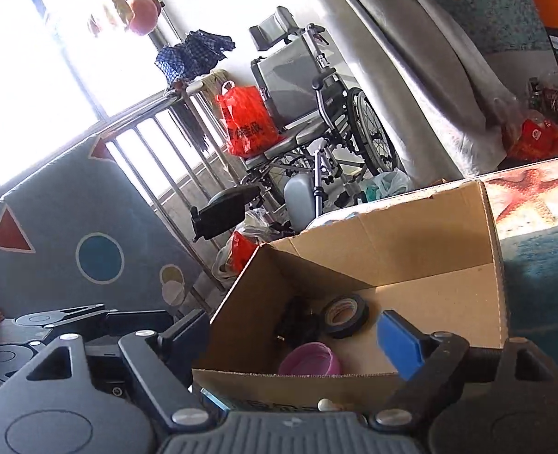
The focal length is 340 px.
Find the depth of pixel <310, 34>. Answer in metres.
1.69 meters
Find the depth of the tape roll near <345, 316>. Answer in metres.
0.46 meters
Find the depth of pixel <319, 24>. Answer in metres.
1.77 meters
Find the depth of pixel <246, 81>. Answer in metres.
2.18 meters
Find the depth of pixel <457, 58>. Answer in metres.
1.13 meters
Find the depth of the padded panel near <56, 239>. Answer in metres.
1.25 meters
